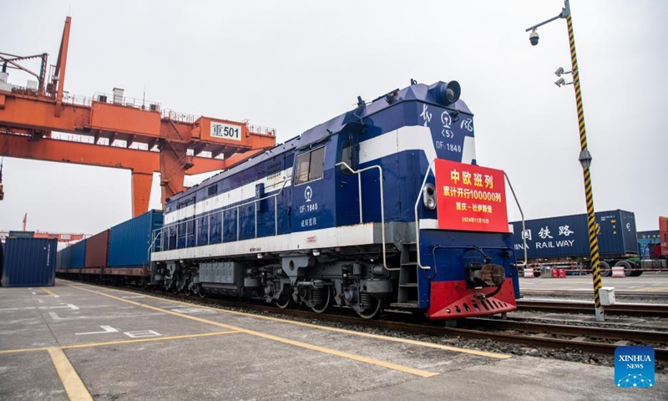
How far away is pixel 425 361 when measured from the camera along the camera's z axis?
14.3 feet

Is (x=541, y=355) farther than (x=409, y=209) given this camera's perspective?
No

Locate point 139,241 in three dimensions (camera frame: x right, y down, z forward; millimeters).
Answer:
(-8539, 1818, 18969)

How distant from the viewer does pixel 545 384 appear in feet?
11.4

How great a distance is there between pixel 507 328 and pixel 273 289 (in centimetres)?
510

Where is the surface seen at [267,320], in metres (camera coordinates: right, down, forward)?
(-1.17, 2.12, 7.63)

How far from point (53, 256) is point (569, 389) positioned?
27.6m

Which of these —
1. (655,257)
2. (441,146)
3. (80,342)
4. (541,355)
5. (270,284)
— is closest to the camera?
(541,355)

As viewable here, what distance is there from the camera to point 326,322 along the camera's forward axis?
7605 millimetres

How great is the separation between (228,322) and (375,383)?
4.33 metres

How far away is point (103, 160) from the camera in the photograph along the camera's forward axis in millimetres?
28016

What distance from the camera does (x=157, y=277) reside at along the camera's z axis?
1631 cm

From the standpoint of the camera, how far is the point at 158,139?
2669 centimetres

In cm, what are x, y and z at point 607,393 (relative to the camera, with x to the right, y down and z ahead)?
(205, 145, 323)

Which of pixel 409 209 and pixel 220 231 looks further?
pixel 220 231

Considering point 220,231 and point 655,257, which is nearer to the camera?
point 220,231

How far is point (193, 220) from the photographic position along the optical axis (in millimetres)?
14195

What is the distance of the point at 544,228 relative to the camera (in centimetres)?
2609

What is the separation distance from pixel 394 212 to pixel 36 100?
81.1 feet

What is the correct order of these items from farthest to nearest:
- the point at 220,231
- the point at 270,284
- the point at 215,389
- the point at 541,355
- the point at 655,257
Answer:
1. the point at 655,257
2. the point at 220,231
3. the point at 270,284
4. the point at 541,355
5. the point at 215,389

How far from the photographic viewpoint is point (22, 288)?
21.3 m

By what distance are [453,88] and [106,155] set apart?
2674 cm

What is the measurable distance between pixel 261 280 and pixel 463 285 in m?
5.24
